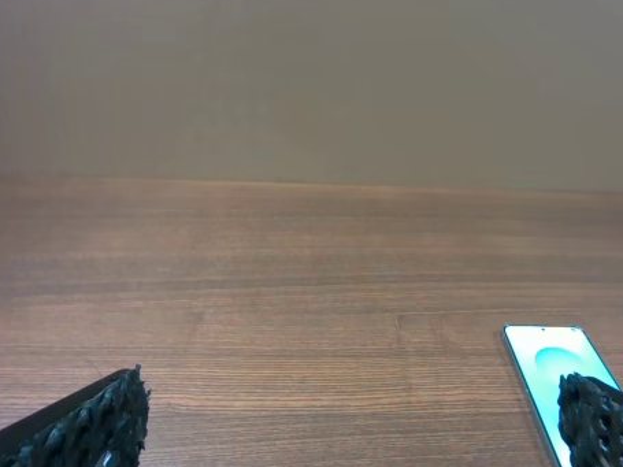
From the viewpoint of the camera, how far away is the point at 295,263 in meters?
0.454

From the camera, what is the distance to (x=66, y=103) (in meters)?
0.594

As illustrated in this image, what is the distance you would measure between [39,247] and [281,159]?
0.973ft

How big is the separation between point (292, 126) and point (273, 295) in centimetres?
27.3

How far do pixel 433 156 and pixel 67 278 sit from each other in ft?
1.502

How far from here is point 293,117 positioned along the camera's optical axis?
1.938 feet

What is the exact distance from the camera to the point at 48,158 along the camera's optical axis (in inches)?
24.90

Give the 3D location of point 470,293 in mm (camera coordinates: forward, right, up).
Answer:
(409, 152, -58)

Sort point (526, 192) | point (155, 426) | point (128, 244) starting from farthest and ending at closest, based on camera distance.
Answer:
point (526, 192) → point (128, 244) → point (155, 426)

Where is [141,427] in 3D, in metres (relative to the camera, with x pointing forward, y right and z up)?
(0.099, -0.036, -0.042)

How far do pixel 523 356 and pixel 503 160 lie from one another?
1.190 feet

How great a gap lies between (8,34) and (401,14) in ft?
1.507

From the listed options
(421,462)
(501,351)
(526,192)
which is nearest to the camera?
(421,462)

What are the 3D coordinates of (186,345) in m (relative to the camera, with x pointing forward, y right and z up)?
(0.354, -0.095, -0.087)

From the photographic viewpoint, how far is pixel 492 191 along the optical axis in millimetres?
619

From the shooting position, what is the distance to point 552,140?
59.4 cm

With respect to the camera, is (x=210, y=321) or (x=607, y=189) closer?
(x=210, y=321)

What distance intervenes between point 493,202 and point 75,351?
1.654 ft

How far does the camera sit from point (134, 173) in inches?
25.12

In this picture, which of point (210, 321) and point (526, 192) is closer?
point (210, 321)

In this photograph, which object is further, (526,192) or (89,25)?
(526,192)

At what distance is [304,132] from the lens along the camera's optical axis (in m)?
0.601

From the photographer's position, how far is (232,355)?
345mm
